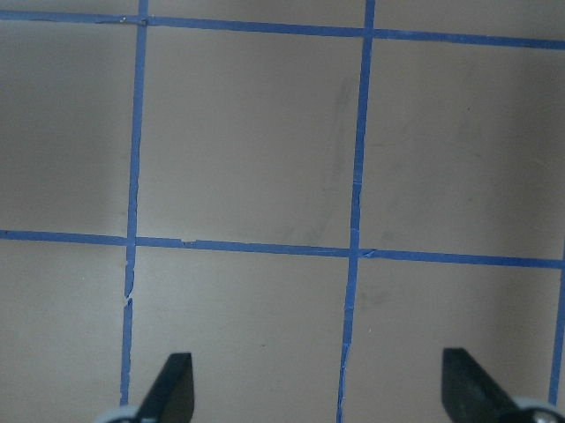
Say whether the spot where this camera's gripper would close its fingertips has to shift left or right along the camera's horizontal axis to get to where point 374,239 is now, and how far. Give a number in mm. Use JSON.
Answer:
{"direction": "right", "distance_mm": 87}

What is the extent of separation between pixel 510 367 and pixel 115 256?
45.6cm

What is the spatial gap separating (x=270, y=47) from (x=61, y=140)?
0.246 m

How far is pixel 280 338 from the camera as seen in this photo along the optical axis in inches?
17.94

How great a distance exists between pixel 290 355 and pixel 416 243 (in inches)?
7.36

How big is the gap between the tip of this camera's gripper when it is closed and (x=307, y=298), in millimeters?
295

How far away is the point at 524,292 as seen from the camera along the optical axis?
453mm

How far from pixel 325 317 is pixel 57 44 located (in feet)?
1.355

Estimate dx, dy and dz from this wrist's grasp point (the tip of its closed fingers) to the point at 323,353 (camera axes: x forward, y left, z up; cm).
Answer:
(29.6, -3.2, -10.0)

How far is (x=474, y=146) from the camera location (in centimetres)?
44.3

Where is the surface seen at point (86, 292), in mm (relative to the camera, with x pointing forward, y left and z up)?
(450, 216, -87)

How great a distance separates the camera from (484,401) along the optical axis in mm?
114

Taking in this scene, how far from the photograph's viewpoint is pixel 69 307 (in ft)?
1.481

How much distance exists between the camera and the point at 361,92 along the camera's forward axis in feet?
1.440

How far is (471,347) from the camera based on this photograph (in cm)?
45.7

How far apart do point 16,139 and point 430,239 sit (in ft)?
1.517

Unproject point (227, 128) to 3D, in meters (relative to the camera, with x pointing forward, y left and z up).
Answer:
(0.441, 0.061, 0.091)

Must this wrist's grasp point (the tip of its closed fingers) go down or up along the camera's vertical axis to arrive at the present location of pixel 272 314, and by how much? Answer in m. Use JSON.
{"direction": "down", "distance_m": 0.055}

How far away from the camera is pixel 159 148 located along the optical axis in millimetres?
442

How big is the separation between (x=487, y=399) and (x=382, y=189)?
1.135 ft

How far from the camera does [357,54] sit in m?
0.436

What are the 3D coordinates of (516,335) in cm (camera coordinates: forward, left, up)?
(45.6, -25.9, -13.7)
